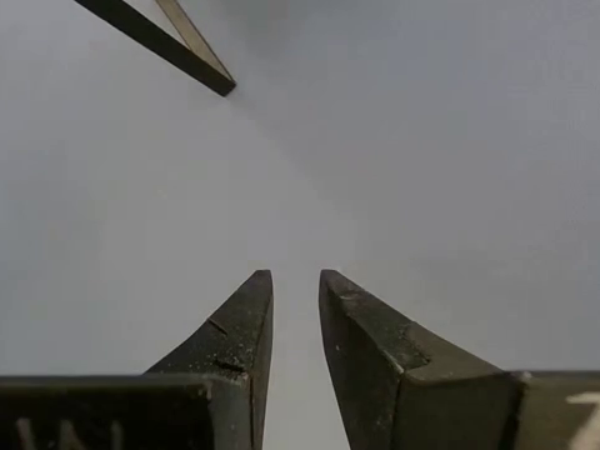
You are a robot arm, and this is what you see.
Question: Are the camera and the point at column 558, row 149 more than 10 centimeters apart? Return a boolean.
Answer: True

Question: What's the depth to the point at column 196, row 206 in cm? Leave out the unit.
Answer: 25.0

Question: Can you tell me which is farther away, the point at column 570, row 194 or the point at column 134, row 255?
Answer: point at column 134, row 255

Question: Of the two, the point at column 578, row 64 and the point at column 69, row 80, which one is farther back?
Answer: point at column 69, row 80

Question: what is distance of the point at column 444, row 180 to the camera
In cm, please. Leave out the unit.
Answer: 20.0

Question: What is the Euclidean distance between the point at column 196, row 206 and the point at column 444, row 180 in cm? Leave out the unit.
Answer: 14.2

